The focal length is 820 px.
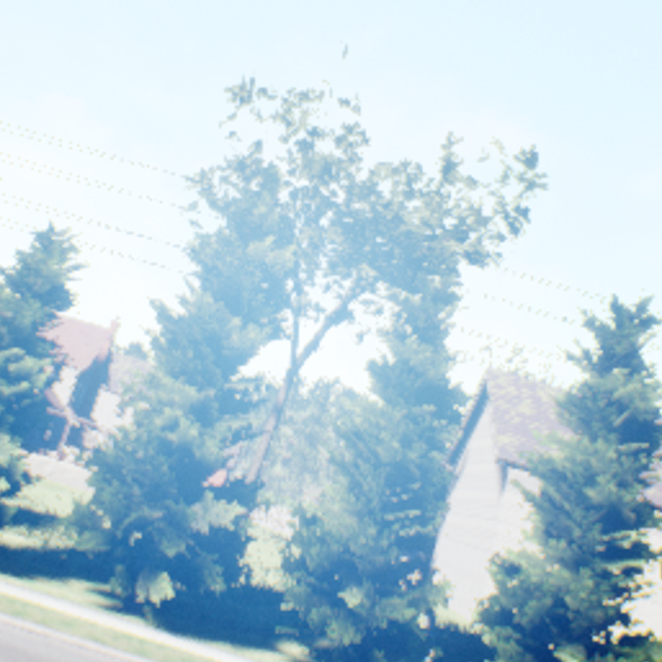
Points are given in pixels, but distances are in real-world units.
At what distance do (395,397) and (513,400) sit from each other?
1584 centimetres

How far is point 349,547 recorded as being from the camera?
2189cm

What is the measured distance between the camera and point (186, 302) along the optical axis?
74.0ft

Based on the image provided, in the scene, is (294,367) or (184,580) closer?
(184,580)

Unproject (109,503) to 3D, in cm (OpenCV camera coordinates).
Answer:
(-540, 410, 2029)

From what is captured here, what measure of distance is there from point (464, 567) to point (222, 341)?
18.6m

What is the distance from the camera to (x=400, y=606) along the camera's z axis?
816 inches

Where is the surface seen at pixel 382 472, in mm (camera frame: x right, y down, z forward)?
(1297, 3627, 22214)

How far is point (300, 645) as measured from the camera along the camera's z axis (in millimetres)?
24308

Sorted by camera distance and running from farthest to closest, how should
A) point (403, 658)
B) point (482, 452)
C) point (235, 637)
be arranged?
point (482, 452) > point (235, 637) > point (403, 658)

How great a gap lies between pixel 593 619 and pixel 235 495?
9.49m

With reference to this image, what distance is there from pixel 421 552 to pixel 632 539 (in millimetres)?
31386

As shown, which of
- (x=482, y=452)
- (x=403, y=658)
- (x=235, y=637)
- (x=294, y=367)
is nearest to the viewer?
(x=403, y=658)

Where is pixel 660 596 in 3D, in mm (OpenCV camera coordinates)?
(12205, 9723, 32541)

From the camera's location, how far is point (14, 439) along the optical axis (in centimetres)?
2150

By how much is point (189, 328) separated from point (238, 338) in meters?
1.33

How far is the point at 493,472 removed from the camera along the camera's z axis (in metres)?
35.1

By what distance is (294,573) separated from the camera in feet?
72.9

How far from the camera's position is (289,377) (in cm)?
4264

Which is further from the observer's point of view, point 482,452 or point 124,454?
point 482,452

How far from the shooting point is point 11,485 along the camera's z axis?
2193 cm

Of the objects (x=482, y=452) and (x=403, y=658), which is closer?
(x=403, y=658)

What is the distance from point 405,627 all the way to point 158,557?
637cm
